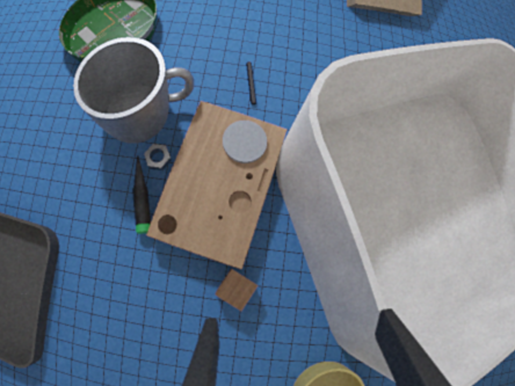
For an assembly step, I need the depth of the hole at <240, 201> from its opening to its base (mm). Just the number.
7

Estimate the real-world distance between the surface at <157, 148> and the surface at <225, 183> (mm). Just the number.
90

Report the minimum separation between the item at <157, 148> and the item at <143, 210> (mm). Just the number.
7

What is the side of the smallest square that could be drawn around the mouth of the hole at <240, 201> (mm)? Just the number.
23

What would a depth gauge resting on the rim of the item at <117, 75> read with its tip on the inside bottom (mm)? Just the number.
82

